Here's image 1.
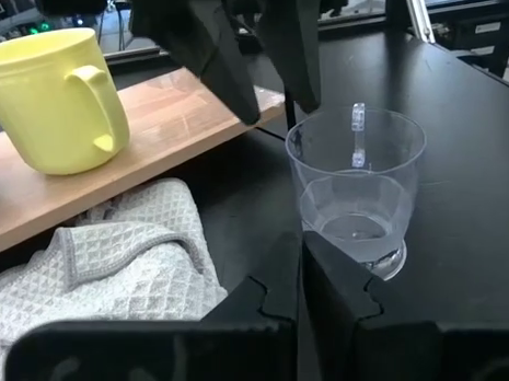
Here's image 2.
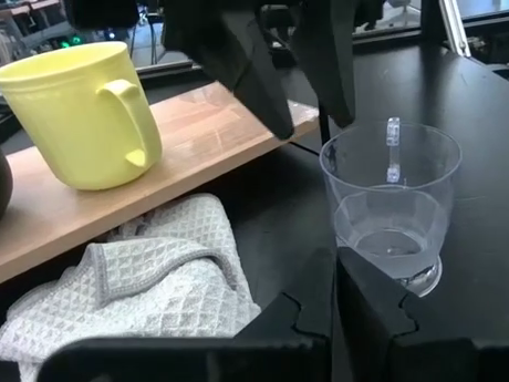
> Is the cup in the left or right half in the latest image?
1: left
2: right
2
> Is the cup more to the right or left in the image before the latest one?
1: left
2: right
2
